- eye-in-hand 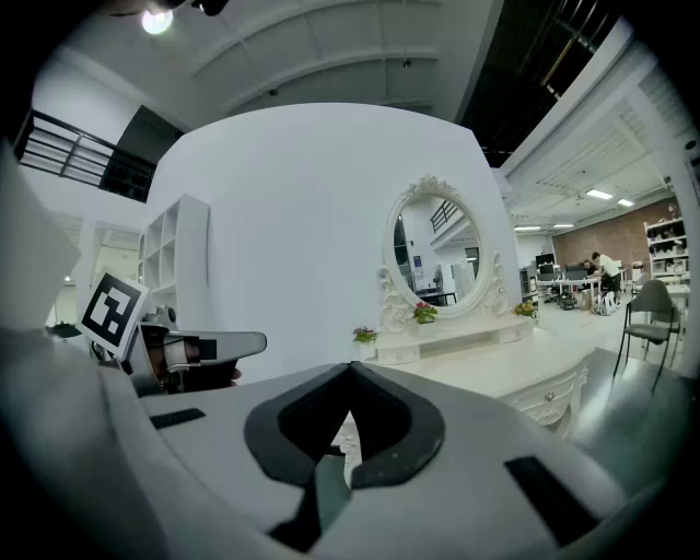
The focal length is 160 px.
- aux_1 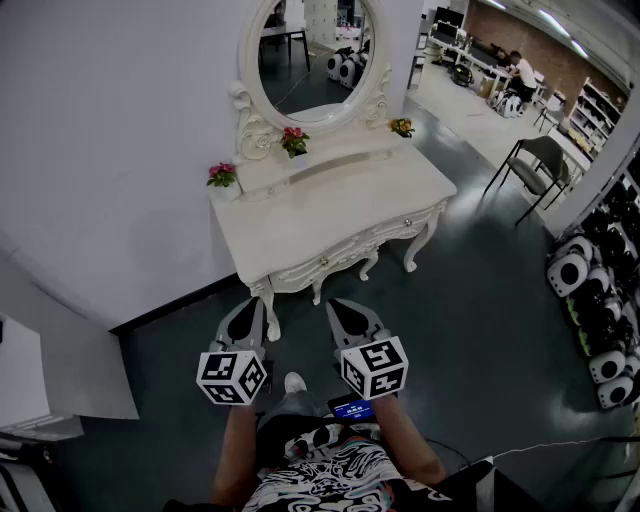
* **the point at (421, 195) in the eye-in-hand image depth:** 727mm
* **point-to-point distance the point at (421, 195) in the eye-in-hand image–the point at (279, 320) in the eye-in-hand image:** 982mm
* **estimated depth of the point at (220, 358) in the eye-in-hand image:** 120mm
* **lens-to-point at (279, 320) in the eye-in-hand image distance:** 840mm
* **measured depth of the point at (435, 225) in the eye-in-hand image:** 761mm
